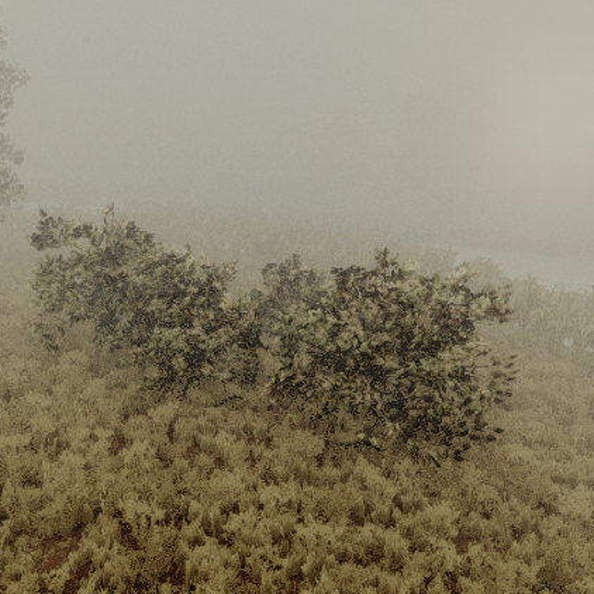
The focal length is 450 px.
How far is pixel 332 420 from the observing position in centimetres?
914

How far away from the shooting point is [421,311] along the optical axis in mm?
7505

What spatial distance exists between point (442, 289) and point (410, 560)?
422 cm

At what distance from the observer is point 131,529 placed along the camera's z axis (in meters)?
6.05

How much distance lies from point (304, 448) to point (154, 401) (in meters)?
3.32

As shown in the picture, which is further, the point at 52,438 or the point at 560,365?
the point at 560,365

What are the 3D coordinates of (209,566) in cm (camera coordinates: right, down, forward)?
(-106, 319, 529)

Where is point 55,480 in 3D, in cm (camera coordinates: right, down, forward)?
(-335, 254, 601)

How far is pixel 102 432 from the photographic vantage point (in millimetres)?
7551

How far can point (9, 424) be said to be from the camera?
724cm

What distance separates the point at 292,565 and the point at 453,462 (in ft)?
11.4

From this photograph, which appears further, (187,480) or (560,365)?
(560,365)

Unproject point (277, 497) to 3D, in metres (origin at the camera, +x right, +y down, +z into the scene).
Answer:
(-0.30, 2.89, 6.51)

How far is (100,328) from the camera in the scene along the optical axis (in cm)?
1106

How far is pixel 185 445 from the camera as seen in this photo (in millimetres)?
7353

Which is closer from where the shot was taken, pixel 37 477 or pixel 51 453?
pixel 37 477

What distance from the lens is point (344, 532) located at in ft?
20.0

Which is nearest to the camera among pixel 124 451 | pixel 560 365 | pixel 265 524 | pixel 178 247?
pixel 265 524

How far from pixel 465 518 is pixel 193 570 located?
4.00m

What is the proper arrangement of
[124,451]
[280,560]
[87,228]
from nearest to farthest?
[280,560] < [124,451] < [87,228]

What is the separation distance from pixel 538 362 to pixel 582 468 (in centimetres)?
557
